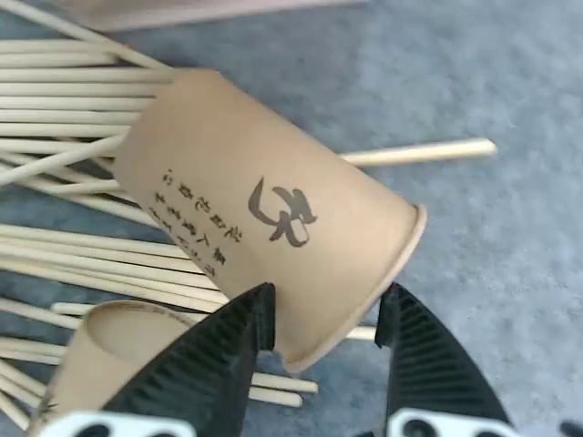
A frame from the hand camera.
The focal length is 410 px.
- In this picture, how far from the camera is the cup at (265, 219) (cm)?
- roughly 12.9 cm
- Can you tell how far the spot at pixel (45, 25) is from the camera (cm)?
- roughly 18.0 cm
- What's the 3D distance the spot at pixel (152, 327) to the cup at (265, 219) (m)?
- roughly 0.089 m
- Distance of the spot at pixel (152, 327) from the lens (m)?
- roughly 0.181 m
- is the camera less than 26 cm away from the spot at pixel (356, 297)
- yes
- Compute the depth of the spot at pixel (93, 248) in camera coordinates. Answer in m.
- roughly 0.198 m
